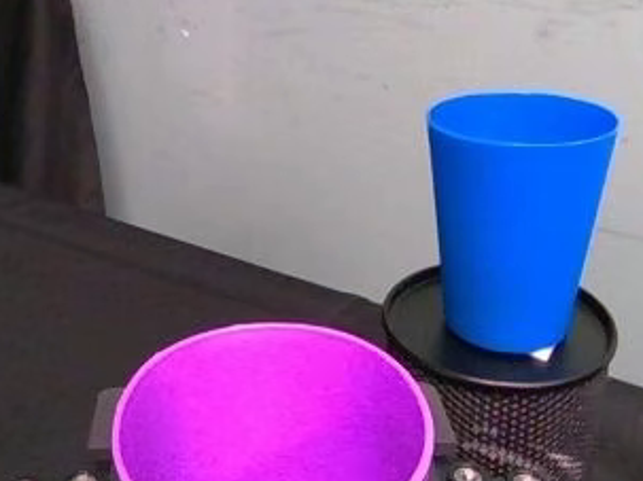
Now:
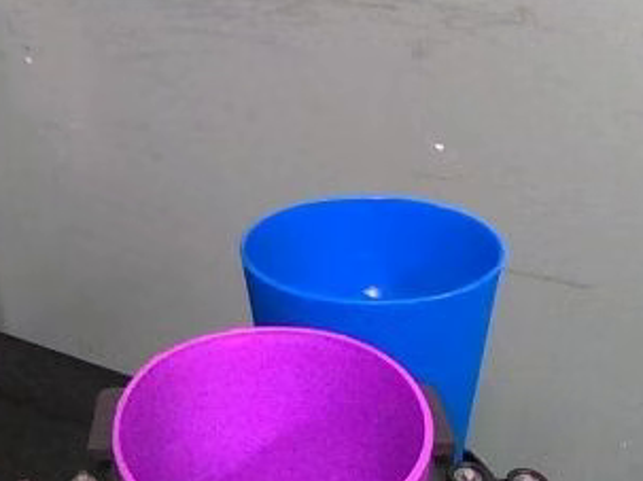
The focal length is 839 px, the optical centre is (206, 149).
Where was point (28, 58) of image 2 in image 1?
[185, 31]
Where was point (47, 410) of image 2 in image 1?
[222, 293]
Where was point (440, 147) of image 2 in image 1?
hidden
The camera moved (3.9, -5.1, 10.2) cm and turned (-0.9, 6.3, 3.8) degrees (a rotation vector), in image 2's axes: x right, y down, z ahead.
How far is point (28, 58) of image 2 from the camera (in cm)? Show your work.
Same point in image 1: (185, 31)
Lens distortion: small
With the camera's turn undone = (185, 31) rotated by (0.9, -6.3, -3.8) degrees = (84, 21)
Disparity in x = 84 − 28 = 56 px
Pixels from centre = 84 − 206 = -122 px
Depth = (focal length × move right − pixels from centre × move ahead) ÷ disparity = (839 × 3.9 − (-122) × 10.2) ÷ 56 = (3272.1 − (-1244.4)) ÷ 56 = 4516.5 ÷ 56 = 80.7 cm
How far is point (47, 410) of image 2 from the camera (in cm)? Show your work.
Same point in image 1: (222, 293)
Lens distortion: small
With the camera's turn undone = (222, 293) rotated by (0.9, -6.3, -3.8) degrees = (139, 282)
Disparity in y = 282 − 410 = -128 px
Pixels from centre = 282 − 149 = 133 px
Depth = (focal length × move down − pixels from centre × move ahead) ÷ disparity = (839 × (-5.1) − 133 × 10.2) ÷ (-128) = (-4278.9 − 1356.6) ÷ (-128) = -5635.5 ÷ (-128) = 44.0 cm
